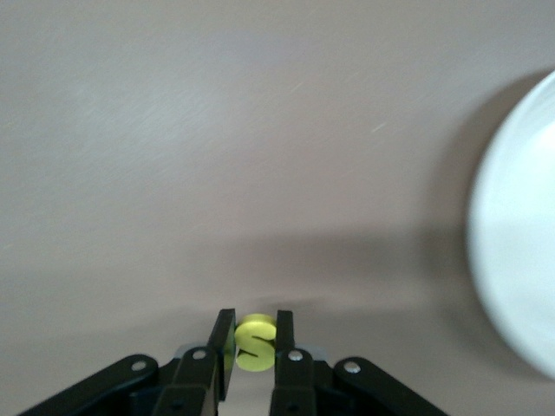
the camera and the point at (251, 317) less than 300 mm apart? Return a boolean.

true

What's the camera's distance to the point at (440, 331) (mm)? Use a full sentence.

The point at (440, 331) is at a depth of 209 mm.

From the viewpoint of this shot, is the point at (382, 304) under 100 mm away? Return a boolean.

false

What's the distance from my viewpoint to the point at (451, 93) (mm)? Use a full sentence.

From the viewpoint of this photo, the point at (451, 93) is 199 mm away.

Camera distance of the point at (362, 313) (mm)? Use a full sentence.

The point at (362, 313) sits 207 mm from the camera.

